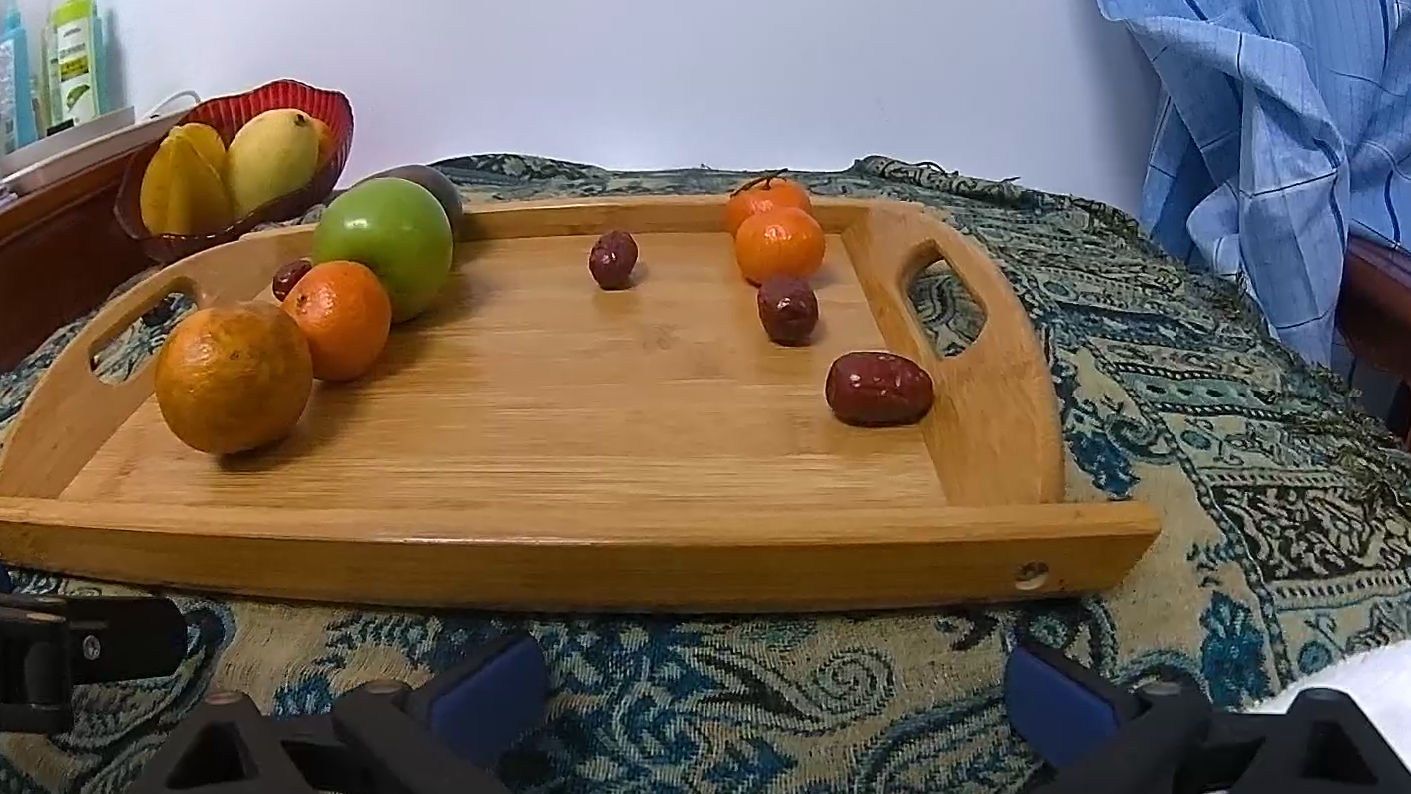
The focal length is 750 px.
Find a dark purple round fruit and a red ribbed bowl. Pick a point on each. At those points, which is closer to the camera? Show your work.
Dark purple round fruit: at (787, 305), depth ≈ 24.7 cm
Red ribbed bowl: at (228, 116), depth ≈ 48.7 cm
Compare the depths: 24.7 < 48.7
Closer to the camera: dark purple round fruit
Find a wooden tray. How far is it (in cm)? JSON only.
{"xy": [549, 440], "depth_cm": 20.5}
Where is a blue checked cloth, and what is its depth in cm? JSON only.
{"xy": [1325, 7], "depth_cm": 43.5}
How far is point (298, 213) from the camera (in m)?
0.441
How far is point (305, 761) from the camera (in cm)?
7.2
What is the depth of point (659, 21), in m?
0.597
